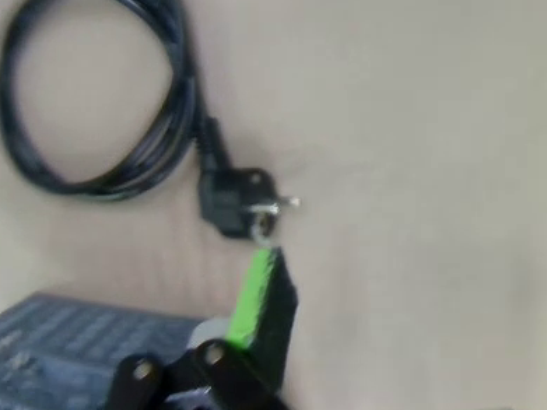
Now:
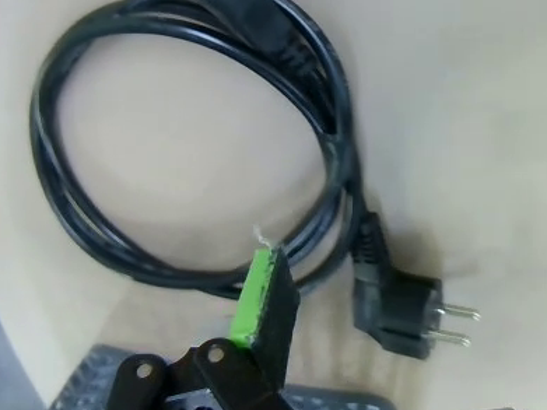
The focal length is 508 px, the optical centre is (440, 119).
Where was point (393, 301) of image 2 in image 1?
[223, 182]
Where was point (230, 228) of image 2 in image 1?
[120, 149]
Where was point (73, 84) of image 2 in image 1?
[25, 51]
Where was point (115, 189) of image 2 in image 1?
[47, 129]
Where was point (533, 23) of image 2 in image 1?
out of view
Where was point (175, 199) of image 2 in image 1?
[85, 130]
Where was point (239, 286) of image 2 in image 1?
[120, 188]
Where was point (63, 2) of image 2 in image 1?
out of view
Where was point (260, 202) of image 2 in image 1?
[139, 122]
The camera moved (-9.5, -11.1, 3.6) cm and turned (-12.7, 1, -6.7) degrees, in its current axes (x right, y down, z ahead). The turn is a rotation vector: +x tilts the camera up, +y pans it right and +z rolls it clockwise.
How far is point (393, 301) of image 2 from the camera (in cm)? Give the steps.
Match in image 1: (223, 182)
Lens distortion: too large to triangulate
Estimated depth ~ 20.3 cm
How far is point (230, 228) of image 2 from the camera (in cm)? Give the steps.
Match in image 1: (120, 149)
Lens distortion: too large to triangulate
Estimated depth ~ 21.3 cm
